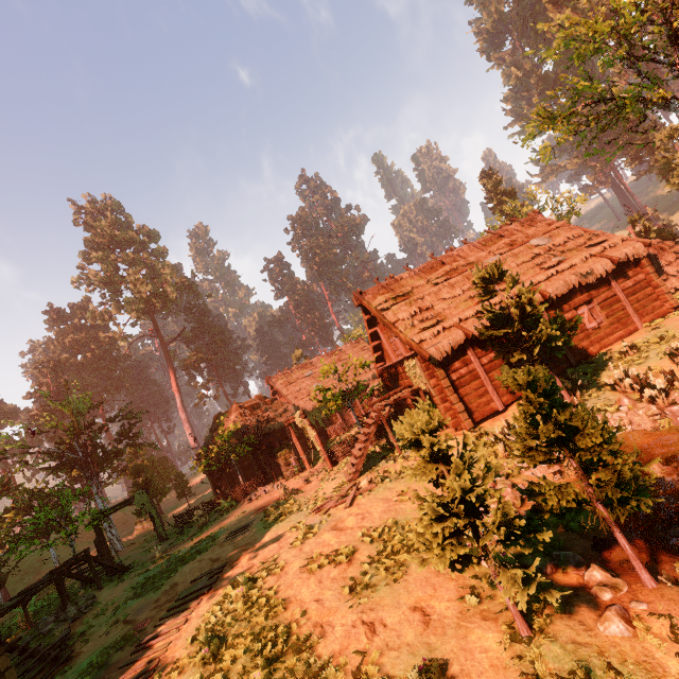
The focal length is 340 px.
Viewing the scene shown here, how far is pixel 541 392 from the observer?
5414 millimetres

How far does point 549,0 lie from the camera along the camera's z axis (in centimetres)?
5838

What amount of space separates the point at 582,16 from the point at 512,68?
1249 cm

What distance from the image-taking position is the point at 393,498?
1134 cm

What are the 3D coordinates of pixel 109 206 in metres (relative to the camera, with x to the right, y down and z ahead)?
(-42.64, -24.72, 63.03)

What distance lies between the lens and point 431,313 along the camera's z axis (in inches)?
616

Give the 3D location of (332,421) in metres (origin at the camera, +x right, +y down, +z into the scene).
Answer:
(-0.65, 7.79, 32.16)

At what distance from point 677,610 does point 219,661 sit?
7.98 m

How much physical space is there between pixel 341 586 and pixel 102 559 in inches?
637

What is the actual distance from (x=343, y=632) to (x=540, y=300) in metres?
14.2

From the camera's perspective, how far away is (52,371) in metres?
50.9

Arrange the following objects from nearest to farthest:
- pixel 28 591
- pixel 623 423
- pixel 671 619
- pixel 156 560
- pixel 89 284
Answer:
pixel 671 619 → pixel 623 423 → pixel 28 591 → pixel 156 560 → pixel 89 284

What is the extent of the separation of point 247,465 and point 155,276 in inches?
1954

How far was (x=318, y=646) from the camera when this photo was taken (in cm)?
642

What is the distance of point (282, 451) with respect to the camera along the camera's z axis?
891 inches

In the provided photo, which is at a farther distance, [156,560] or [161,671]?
[156,560]

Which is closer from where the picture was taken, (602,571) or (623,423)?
(602,571)

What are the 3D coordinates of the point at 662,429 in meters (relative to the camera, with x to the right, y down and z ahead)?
(9.27, 2.57, 9.74)

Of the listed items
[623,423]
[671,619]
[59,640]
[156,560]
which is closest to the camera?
[671,619]

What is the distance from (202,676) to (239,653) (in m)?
0.78

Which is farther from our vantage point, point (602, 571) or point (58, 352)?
point (58, 352)

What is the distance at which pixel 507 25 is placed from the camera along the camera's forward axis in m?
74.9

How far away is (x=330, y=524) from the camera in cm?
1127
